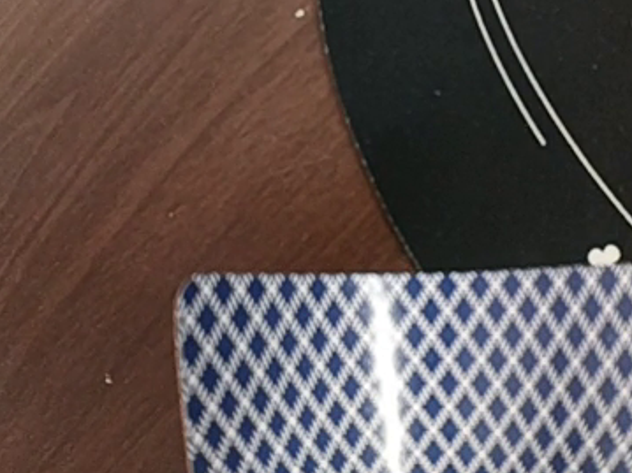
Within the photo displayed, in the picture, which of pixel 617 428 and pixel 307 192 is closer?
pixel 617 428

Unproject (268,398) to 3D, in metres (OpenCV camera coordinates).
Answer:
(-0.006, 0.018, 0.064)

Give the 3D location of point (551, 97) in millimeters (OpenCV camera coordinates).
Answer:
(64, -38, 149)

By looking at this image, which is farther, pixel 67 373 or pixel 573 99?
pixel 67 373

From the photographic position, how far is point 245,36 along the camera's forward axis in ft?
0.605

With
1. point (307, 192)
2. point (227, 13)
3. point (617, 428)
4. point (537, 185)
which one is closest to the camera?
point (617, 428)

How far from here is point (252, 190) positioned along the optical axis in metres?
0.173

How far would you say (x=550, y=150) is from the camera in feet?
0.483

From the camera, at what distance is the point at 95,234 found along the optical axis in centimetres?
18.7

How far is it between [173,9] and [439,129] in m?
0.106

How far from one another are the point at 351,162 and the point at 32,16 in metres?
0.157

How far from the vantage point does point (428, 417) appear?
0.062m

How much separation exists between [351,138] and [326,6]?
45 millimetres

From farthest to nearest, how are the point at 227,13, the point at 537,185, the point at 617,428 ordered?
the point at 227,13
the point at 537,185
the point at 617,428

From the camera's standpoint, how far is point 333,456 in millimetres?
63

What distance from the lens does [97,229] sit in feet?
0.615

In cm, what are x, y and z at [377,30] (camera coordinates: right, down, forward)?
(1.7, -6.1, 16.8)

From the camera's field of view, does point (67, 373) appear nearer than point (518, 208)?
No

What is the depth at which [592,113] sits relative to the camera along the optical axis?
14.5cm

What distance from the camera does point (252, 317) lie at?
0.211ft

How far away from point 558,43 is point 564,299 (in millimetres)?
117

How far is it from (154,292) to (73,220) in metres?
0.042

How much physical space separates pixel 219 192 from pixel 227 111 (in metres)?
0.026
